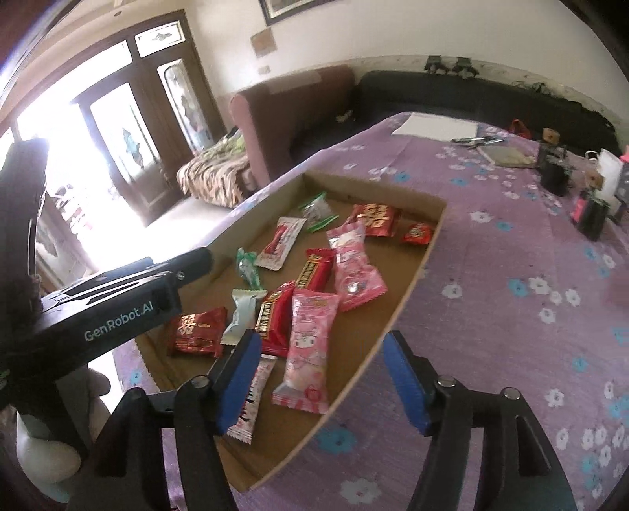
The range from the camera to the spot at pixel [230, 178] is 1.579 metres.
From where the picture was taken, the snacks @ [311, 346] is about 0.163 metres away.
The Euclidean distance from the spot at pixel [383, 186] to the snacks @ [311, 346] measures 0.191 metres.
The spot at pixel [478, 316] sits 0.171 metres from the camera.
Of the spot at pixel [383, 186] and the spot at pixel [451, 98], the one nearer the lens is the spot at pixel [383, 186].
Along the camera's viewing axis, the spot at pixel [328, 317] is 0.175 metres out.
